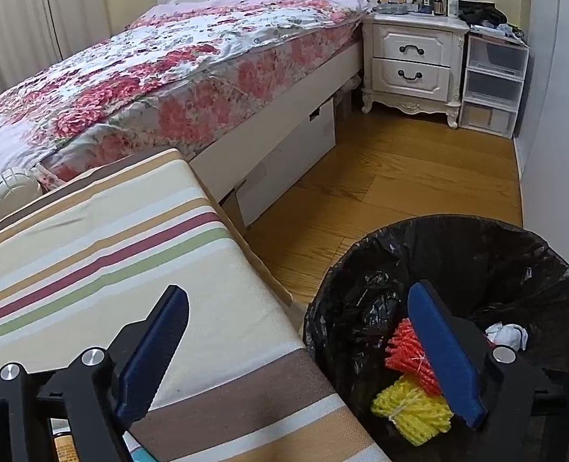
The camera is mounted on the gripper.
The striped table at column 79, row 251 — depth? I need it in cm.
22.9 cm
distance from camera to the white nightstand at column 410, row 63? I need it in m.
1.364 m
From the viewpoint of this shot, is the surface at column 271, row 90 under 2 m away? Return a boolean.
True
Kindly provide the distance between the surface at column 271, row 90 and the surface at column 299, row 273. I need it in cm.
56.6 cm
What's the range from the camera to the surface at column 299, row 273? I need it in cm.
99.6 cm
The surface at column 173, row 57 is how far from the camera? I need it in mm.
690 mm
